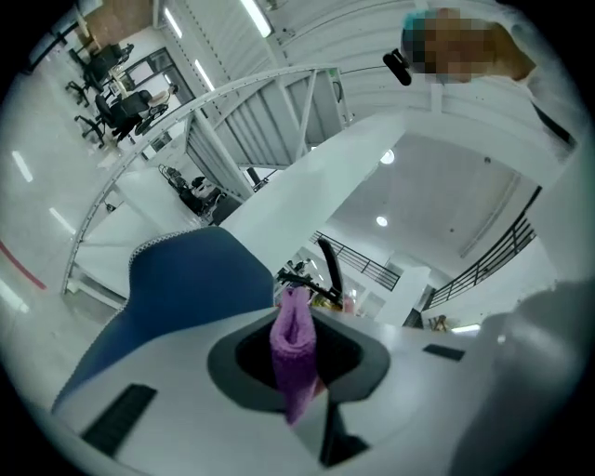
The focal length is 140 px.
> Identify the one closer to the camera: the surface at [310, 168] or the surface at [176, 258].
It looks like the surface at [176, 258] is nearer.
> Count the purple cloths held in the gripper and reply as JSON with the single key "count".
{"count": 1}
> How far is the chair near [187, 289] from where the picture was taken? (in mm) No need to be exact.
Depth: 285 millimetres.
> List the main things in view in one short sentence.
In view are a purple cloth, a dark blue surface, office chairs, railings, ceiling lights and a person with a blurred face.
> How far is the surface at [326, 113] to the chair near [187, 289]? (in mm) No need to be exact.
About 1293 millimetres.
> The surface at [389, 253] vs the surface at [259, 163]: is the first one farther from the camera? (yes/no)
yes
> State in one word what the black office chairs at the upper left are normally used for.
Sitting
